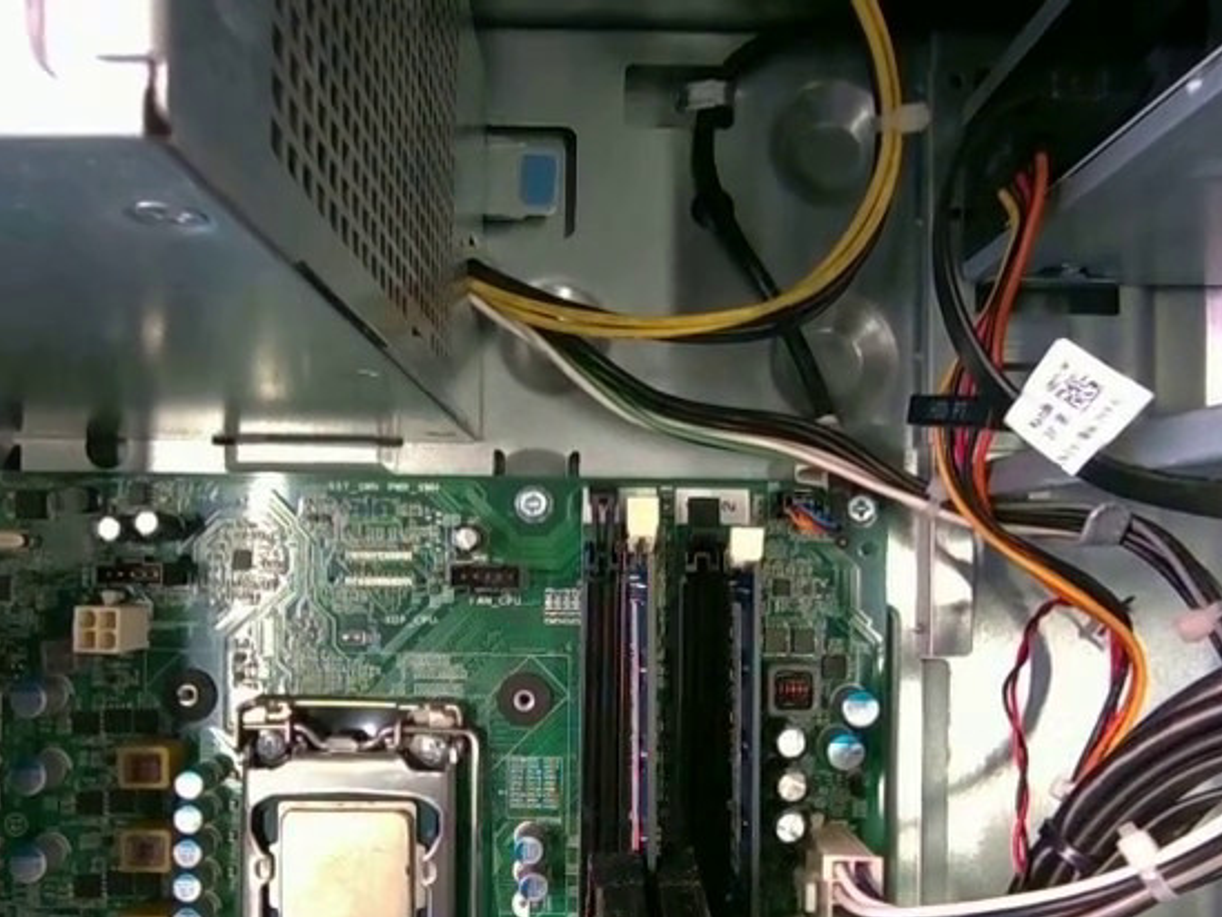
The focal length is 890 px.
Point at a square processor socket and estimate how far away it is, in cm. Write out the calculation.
Location: (343, 884)
Edges: (274, 878), (415, 878)
Size in pixels = 415 − 274 = 141 px
True size ≈ 3.0 cm
Distance = focal length × true size ÷ size in pixels = 890 × 3.0 ÷ 141 = 18.9 cm
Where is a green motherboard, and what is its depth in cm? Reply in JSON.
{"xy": [170, 684], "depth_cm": 19.5}
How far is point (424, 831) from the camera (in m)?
0.190
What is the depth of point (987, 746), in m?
0.202
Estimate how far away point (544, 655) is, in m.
0.195
